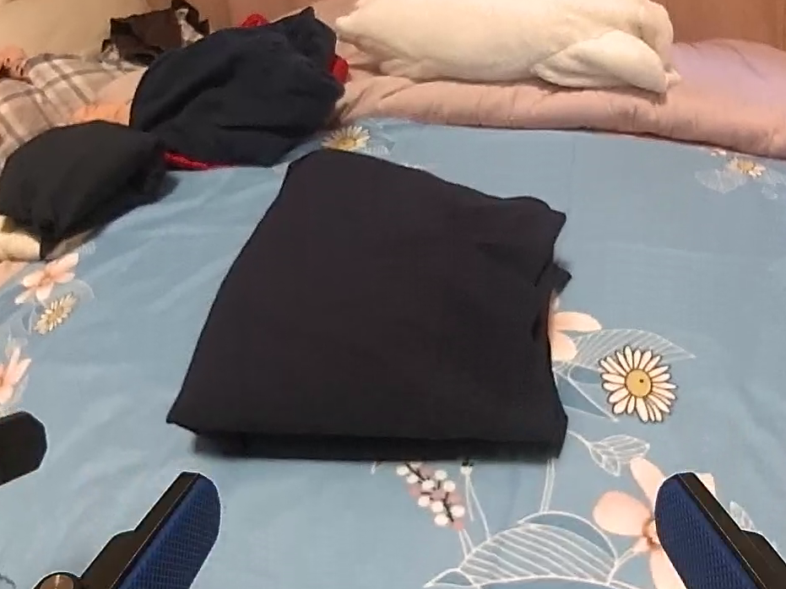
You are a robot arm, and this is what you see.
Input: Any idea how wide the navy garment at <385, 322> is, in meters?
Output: My estimate is 0.213 meters.
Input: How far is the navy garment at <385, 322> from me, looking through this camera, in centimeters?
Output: I'd say 29.6 centimeters.
